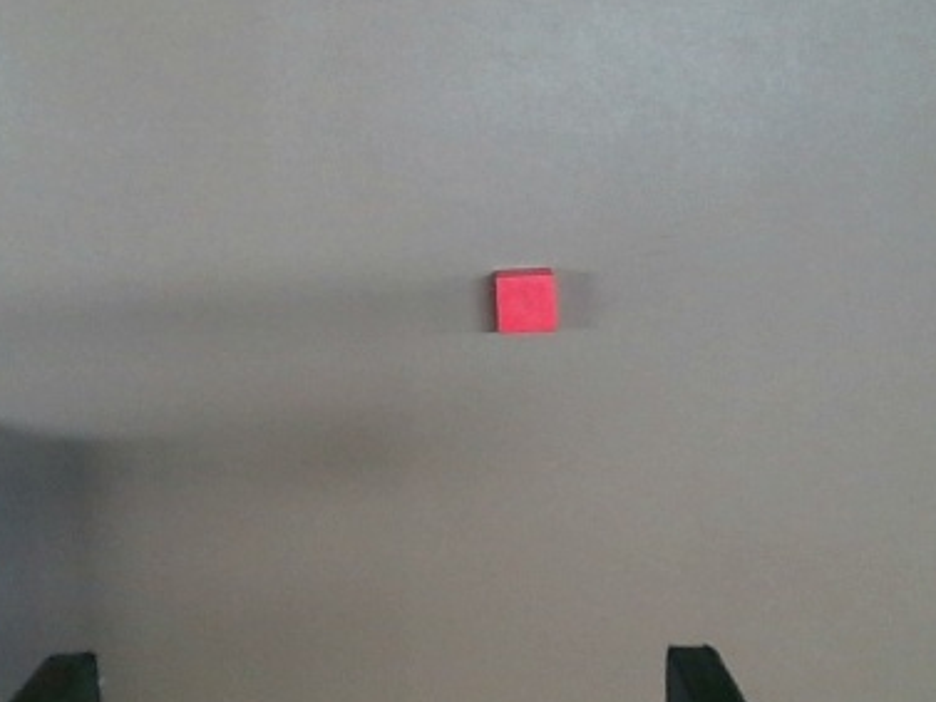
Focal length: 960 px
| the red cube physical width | 3.8 centimetres |
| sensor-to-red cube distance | 58.4 centimetres |
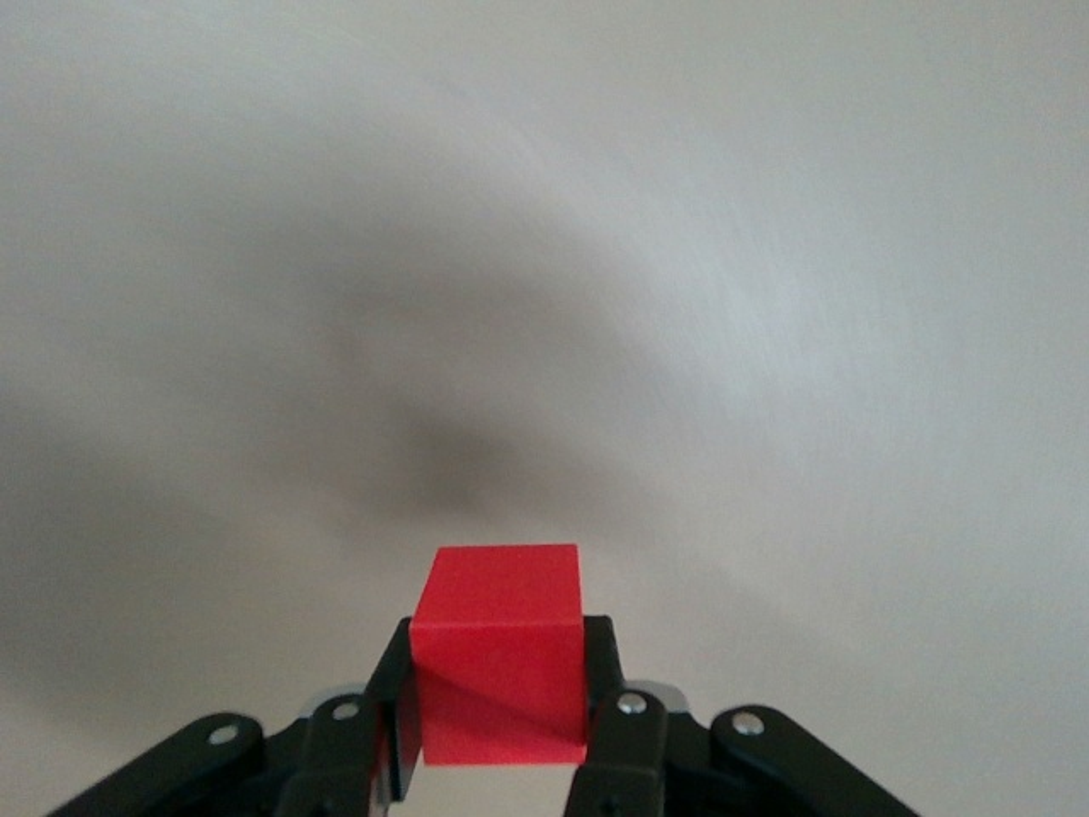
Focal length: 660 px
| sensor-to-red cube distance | 12.3 centimetres |
